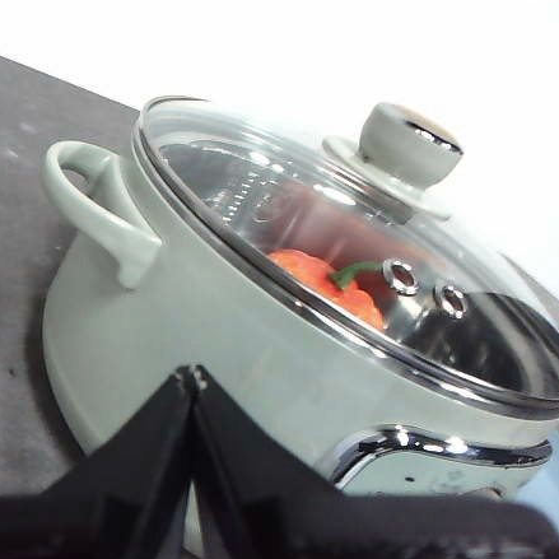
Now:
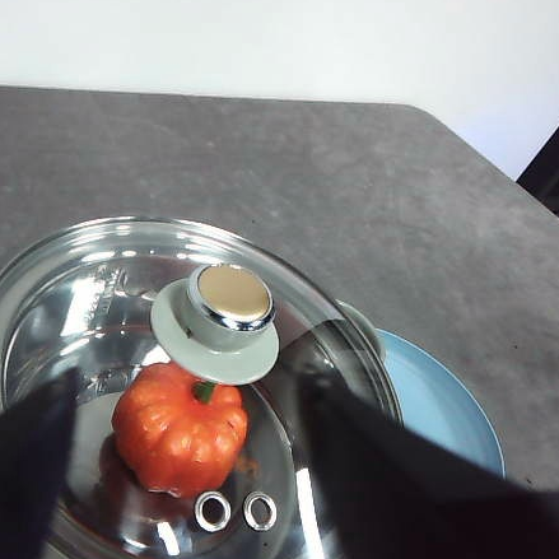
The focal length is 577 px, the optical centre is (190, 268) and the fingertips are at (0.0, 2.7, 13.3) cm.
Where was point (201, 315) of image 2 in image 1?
[395, 124]
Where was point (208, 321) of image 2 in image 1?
[402, 130]
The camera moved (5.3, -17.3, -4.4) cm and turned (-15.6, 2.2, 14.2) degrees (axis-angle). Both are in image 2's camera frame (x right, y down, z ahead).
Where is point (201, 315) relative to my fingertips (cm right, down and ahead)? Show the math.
Match in image 1: (395, 124)
Lens distortion: small
Corrected for the turn = (395, 124) rotated by (15.6, -2.2, -14.2) degrees = (328, -107)
Disparity in y = -107 - 315 = -422 px
Pixels from centre = -107 - 268 = -375 px
Depth = (focal length × move down - pixels from centre × move ahead) / disparity = (577 × (-17.3) - (-375) × (-4.4)) / (-422) = (-9982.1 - 1650) / (-422) = -11632.1 / (-422) = 27.6 cm
Right of the camera = (x - centre x) × depth / focal length = (201 - 190) × 27.6 / 577 = 0.5 cm
Down from the camera = (y - centre y) × depth / focal length = (315 - 268) × 27.6 / 577 = 2.2 cm
From the fingertips = (right, down, depth) - fingertips = (0.5, 2.2, 27.6) - (0.0, 2.7, 13.3) = (0.5, -0.5, 14.3) cm
Is that point where the fingertips would close? no
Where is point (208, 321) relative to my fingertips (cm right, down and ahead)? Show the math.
Match in image 1: (402, 130)
Lens distortion: small
Corrected for the turn = (402, 130) rotated by (15.6, -2.2, -14.2) degrees = (337, -101)
Disparity in y = -101 - 321 = -422 px
Pixels from centre = -101 - 268 = -369 px
Depth = (focal length × move down - pixels from centre × move ahead) / disparity = (577 × (-17.3) - (-369) × (-4.4)) / (-422) = (-9982.1 - 1623.6) / (-422) = -11605.7 / (-422) = 27.5 cm
Right of the camera = (x - centre x) × depth / focal length = (208 - 190) × 27.5 / 577 = 0.9 cm
Down from the camera = (y - centre y) × depth / focal length = (321 - 268) × 27.5 / 577 = 2.5 cm
From the fingertips = (right, down, depth) - fingertips = (0.9, 2.5, 27.5) - (0.0, 2.7, 13.3) = (0.9, -0.2, 14.2) cm
Is that point where the fingertips would close? no
